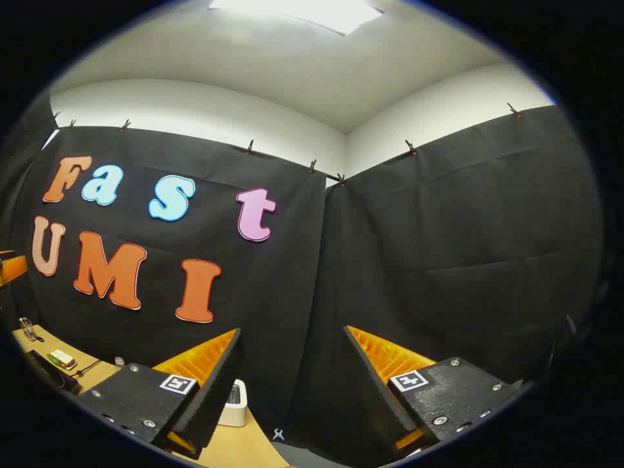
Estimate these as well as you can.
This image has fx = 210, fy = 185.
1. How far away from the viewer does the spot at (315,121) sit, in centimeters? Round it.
180 cm
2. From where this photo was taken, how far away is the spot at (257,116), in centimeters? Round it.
149 cm
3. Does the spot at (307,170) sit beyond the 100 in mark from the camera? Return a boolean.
False
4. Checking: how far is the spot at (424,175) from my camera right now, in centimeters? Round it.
72 cm
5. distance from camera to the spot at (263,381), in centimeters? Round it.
75 cm
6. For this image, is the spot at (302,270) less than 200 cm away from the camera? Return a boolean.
True
